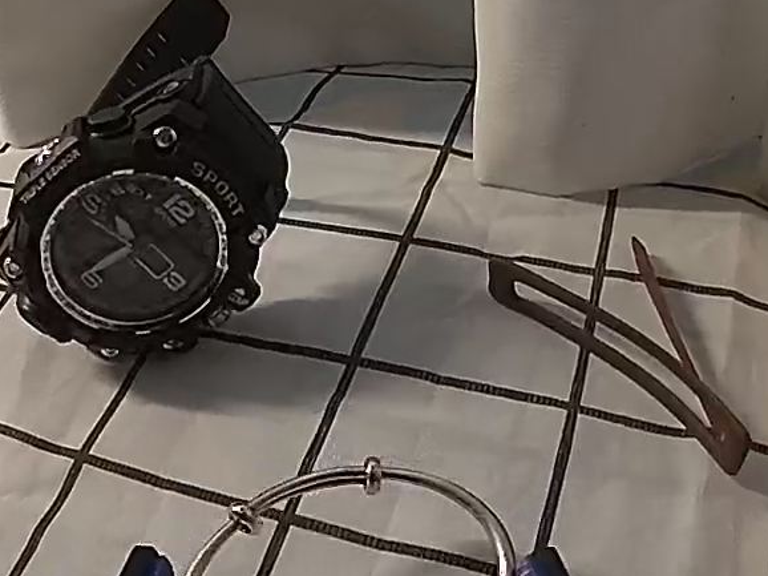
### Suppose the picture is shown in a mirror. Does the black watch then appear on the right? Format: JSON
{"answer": "yes"}

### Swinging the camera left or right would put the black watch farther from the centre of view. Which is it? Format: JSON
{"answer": "right"}

